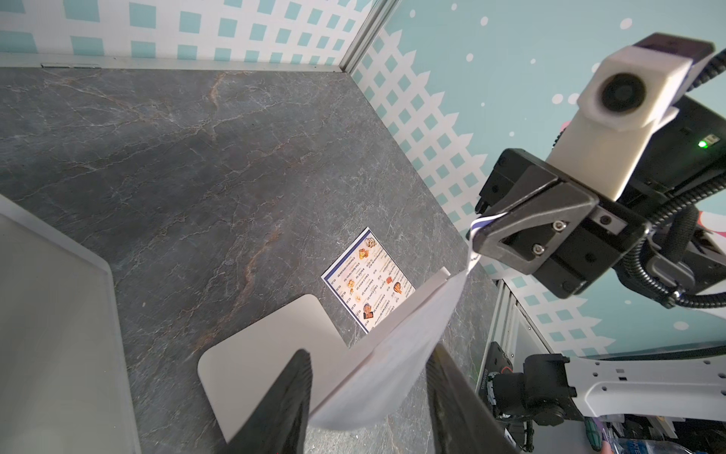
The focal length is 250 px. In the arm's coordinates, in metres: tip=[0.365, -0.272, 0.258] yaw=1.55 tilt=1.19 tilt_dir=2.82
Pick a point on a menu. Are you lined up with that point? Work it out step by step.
Menu: pixel (369, 284)
Going straight down, the gripper lands at: (222, 397)
Gap right in the image ≈ 0.184 m
Gap up in the image ≈ 0.154 m
Image right, in the arm's axes = (cos(yaw), sin(yaw)) = (cos(1.55), sin(1.55)) = (0.021, 1.000)
Image up, in the arm's axes = (-sin(yaw), cos(yaw)) = (-1.000, 0.021)
Move = gap right × image right + gap up × image up = 0.184 × (0.021, 1.000) + 0.154 × (-1.000, 0.021) = (-0.150, 0.187) m
New position = tip + move = (0.365, -0.272) + (-0.150, 0.187) = (0.215, -0.085) m
Distance to move = √((-0.150)² + 0.187²) = 0.240 m
Lined up (within 0.02 m)? 0.240 ≥ 0.02, so no
